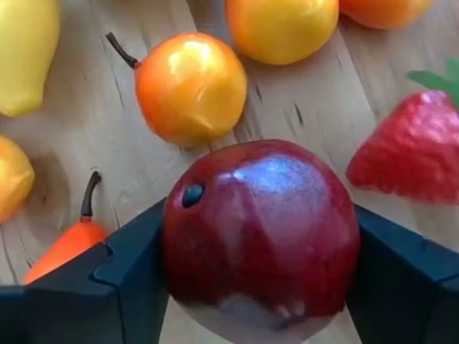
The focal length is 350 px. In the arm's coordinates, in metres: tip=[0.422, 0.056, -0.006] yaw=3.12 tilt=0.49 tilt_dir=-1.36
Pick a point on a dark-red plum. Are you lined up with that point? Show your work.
Dark-red plum: pixel (261, 237)
Spot straight below the gripper: (258, 208)
Gap right in the image ≈ 0.002 m
Gap up in the image ≈ -0.004 m
Image right, in the arm's axes = (cos(yaw), sin(yaw)) = (cos(3.12), sin(3.12)) = (-1.000, 0.022)
Image up, in the arm's axes = (-sin(yaw), cos(yaw)) = (-0.022, -1.000)
Move = gap right × image right + gap up × image up = 0.002 × (-1.000, 0.022) + (-0.004) × (-0.022, -1.000) = (-0.002, 0.004) m
Target = tip + move = (0.422, 0.056) + (-0.002, 0.004) = (0.420, 0.060) m
Distance to move = √((-0.002)² + 0.004²) = 0.004 m
Lined up (within 0.02 m)? 0.004 < 0.02, so yes
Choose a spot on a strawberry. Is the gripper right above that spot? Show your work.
Strawberry: pixel (429, 153)
Spot straight below the gripper: (258, 208)
Gap right in the image ≈ 0.044 m
Gap up in the image ≈ 0.014 m
Image right, in the arm's axes = (cos(yaw), sin(yaw)) = (cos(3.12), sin(3.12)) = (-1.000, 0.022)
Image up, in the arm's axes = (-sin(yaw), cos(yaw)) = (-0.022, -1.000)
Move = gap right × image right + gap up × image up = 0.044 × (-1.000, 0.022) + 0.014 × (-0.022, -1.000) = (-0.044, -0.013) m
Target = tip + move = (0.422, 0.056) + (-0.044, -0.013) = (0.378, 0.043) m
Distance to move = √((-0.044)² + (-0.013)²) = 0.046 m
Lined up (within 0.02 m)? 0.046 ≥ 0.02, so no
